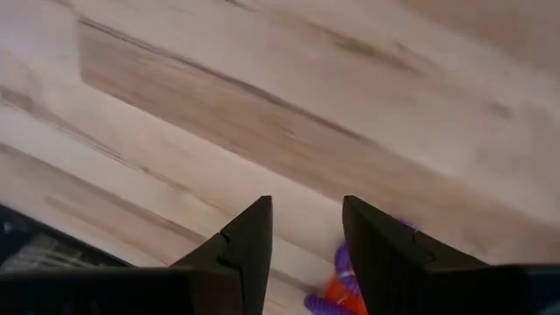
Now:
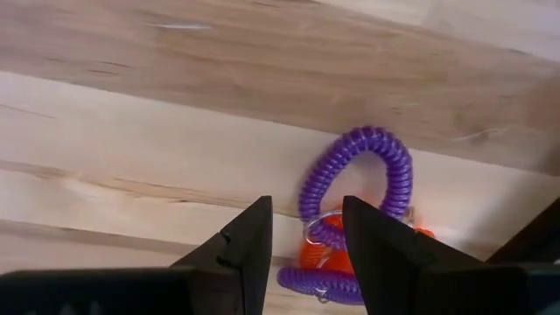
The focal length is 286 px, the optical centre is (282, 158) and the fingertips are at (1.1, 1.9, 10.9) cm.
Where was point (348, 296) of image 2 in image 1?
out of view
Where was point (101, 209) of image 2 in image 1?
[199, 216]
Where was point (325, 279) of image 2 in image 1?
[343, 311]
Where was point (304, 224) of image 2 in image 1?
[334, 270]
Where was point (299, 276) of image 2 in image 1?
[322, 304]
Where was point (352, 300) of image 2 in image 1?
out of view
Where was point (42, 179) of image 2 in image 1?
[173, 190]
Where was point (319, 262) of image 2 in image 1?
[337, 300]
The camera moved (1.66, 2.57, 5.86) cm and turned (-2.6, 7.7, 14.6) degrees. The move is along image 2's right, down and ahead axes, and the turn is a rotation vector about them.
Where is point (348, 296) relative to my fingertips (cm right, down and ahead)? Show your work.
Match in image 1: out of view, so can't triangulate
Estimated depth ~ 15.2 cm
Right of the camera = (x - centre x) * depth / focal length = (348 - 282) * 15.2 / 286 = 3.5 cm
Down from the camera = (y - centre y) * depth / focal length = (296 - 158) * 15.2 / 286 = 7.3 cm
From the fingertips = (right, down, depth) - fingertips = (3.5, 7.3, 15.2) - (1.1, 1.9, 10.9) = (2.4, 5.4, 4.3) cm
If I closed now, would that point be between the fingertips? no
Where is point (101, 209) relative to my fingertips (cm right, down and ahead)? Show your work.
Match in image 1: (199, 216)
Lens distortion: small
With the camera's turn undone = (199, 216) rotated by (2.6, -7.7, -14.6) degrees = (174, 230)
Parallax in x = 174 - 101 = 73 px
Pixels from centre = 174 - 282 = -108 px
Depth = (focal length * move right - pixels from centre * move ahead) / parallax = (286 * 1.66 - (-108) * 5.86) / 73 = (474.76 - (-632.88)) / 73 = 1107.64 / 73 = 15.2 cm
Right of the camera = (x - centre x) * depth / focal length = (101 - 282) * 15.2 / 286 = -9.6 cm
Down from the camera = (y - centre y) * depth / focal length = (209 - 158) * 15.2 / 286 = 2.7 cm
From the fingertips = (right, down, depth) - fingertips = (-9.6, 2.7, 15.2) - (1.1, 1.9, 10.9) = (-10.7, 0.8, 4.3) cm
If I closed now, would that point be between the fingertips? no
